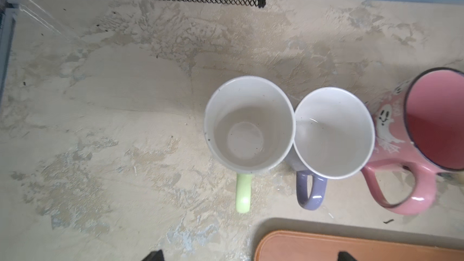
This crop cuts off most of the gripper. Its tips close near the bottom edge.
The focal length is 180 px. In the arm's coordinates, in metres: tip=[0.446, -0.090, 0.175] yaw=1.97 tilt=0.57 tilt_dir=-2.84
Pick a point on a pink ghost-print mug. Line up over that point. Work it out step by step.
Pink ghost-print mug: at (434, 118)
Going straight down, the gripper lands at: (243, 208)
Gap right in the picture ~ 0.200 m
Gap up in the picture ~ 0.081 m
Picture right, in the arm's axes = (cos(yaw), sin(yaw)) = (cos(1.97), sin(1.97)) = (-0.389, 0.921)
Picture up, in the arm's axes = (-sin(yaw), cos(yaw)) = (-0.921, -0.389)
Move = gap right * picture right + gap up * picture up = 0.200 * (-0.389, 0.921) + 0.081 * (-0.921, -0.389) = (-0.152, 0.153) m
Target = tip + move = (0.446, -0.090) + (-0.152, 0.153) = (0.294, 0.063) m
Length of the move = sqrt((-0.152)**2 + 0.153**2) = 0.216 m
Lined up to begin with (within 0.02 m)? 0.216 >= 0.02, so no
